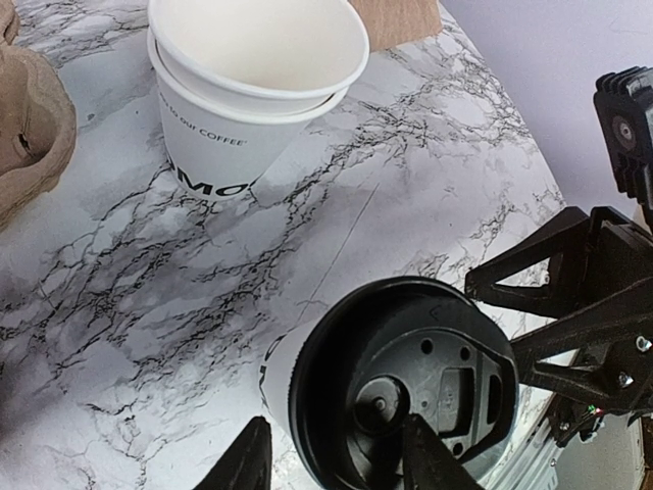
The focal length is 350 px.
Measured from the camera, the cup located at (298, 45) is 14.0 cm away.
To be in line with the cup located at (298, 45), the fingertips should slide 1.7 cm left.
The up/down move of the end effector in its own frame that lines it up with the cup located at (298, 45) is 11.6 cm up.
